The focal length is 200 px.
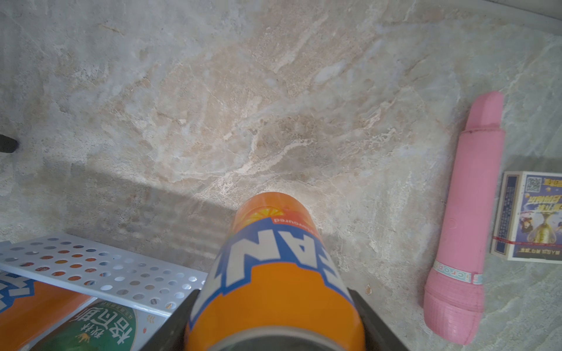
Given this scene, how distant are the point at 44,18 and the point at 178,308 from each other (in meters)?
0.35

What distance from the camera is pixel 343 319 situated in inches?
2.38

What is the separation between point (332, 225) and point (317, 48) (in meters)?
0.19

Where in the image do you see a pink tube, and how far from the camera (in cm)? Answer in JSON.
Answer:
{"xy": [464, 219], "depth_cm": 19.4}

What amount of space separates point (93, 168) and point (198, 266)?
0.17m

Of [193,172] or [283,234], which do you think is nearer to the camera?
[283,234]

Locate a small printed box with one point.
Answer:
[529,215]

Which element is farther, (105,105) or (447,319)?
(105,105)

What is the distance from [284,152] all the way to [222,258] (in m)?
0.17

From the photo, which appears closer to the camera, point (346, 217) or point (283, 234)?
point (283, 234)

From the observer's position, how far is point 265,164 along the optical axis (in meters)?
0.23

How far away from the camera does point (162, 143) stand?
23.3 centimetres

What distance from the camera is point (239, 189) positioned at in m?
0.23

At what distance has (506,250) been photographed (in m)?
0.21

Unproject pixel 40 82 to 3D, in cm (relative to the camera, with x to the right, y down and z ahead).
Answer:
(-27.5, -11.4, 23.4)

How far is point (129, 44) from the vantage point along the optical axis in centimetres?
22.7

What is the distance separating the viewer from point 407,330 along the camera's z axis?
0.24m

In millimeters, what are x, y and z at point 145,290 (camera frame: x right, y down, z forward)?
(-117, 91, 181)

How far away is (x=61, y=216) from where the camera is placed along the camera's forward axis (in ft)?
0.81
